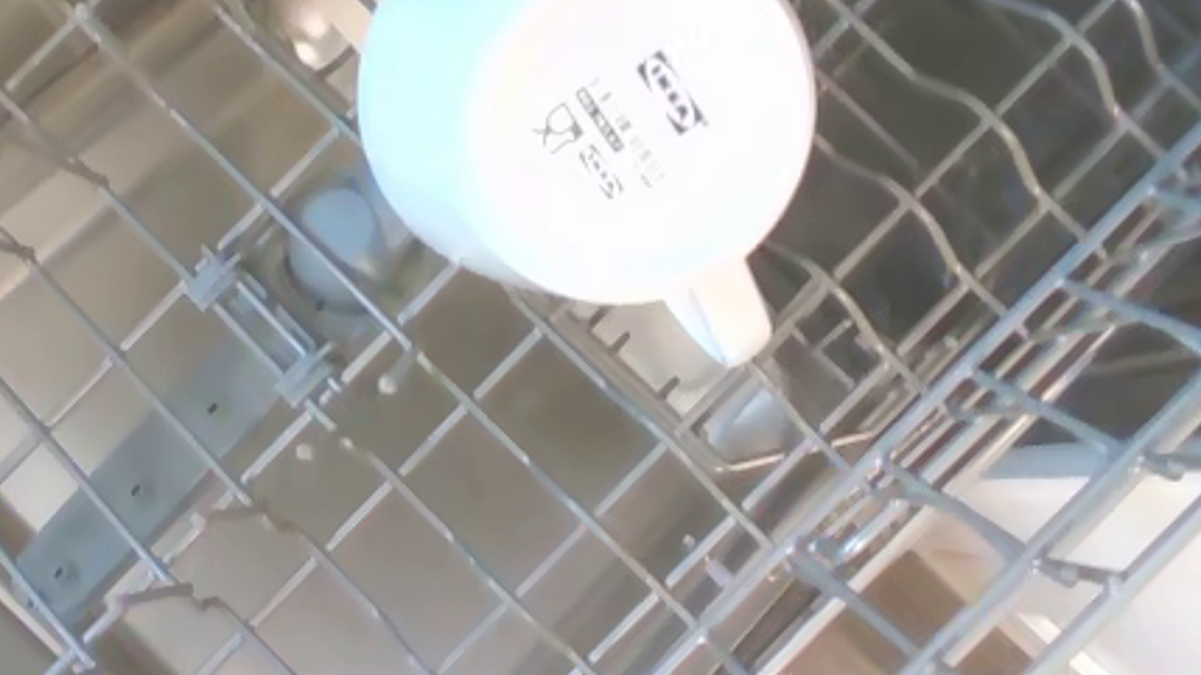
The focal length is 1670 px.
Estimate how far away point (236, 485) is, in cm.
48.4
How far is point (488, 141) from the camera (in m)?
0.369
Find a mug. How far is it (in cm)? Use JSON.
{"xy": [589, 96], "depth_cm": 37.0}
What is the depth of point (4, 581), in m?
0.731
